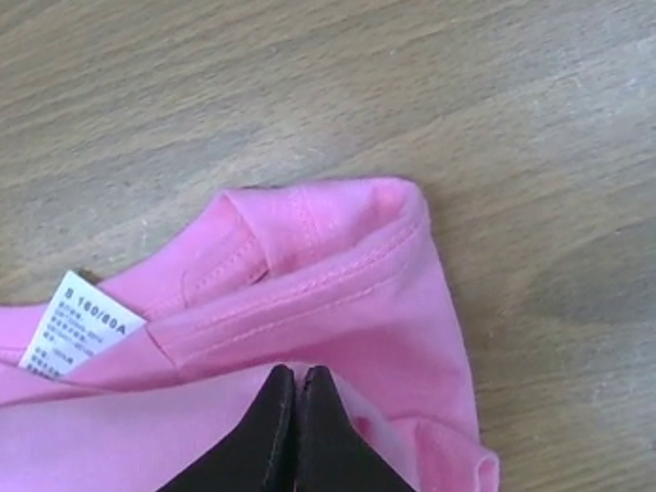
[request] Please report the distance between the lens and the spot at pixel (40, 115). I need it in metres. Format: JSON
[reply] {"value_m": 0.223}
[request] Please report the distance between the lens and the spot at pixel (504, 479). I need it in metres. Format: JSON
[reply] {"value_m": 0.204}
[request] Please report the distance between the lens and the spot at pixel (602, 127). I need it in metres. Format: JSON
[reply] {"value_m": 0.191}
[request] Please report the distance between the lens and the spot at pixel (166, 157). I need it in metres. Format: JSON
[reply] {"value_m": 0.216}
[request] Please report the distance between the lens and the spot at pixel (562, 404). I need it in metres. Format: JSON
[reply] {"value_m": 0.198}
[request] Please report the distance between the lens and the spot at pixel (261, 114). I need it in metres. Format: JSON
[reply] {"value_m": 0.209}
